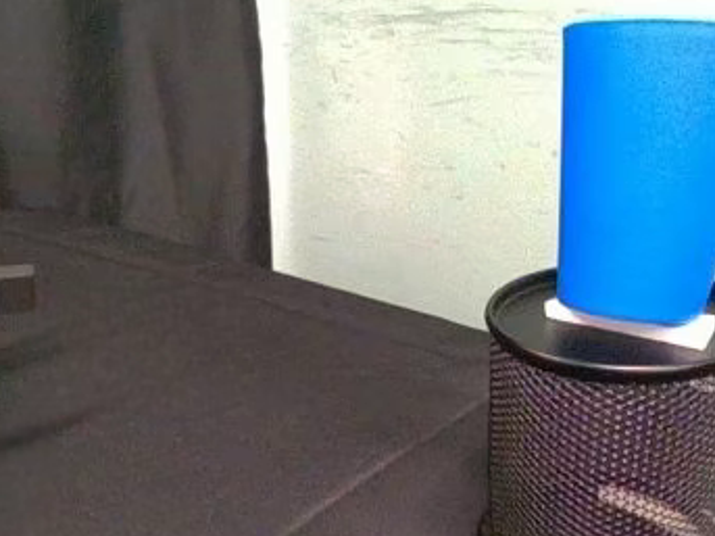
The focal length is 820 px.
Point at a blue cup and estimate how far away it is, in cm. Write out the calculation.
Location: (668, 99)
Edge pixels: (672, 324), (678, 22)
Apparent size = √((678 - 672)² + (324 - 22)²) = 302 px
Actual size ≈ 8.3 cm
Distance = focal length · actual size / apparent size = 820 · 8.3 / 302 = 22.5 cm
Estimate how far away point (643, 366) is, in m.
0.229
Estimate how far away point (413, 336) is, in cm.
50.3
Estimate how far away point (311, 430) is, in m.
0.406
